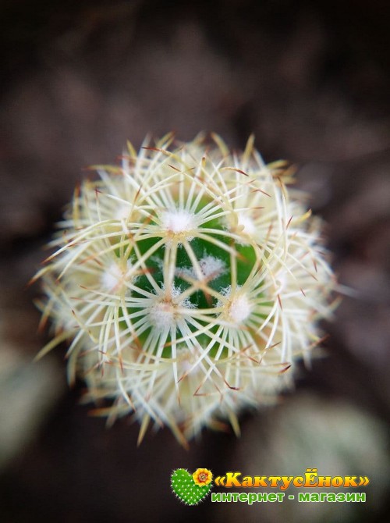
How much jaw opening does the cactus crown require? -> About 2.6 cm.
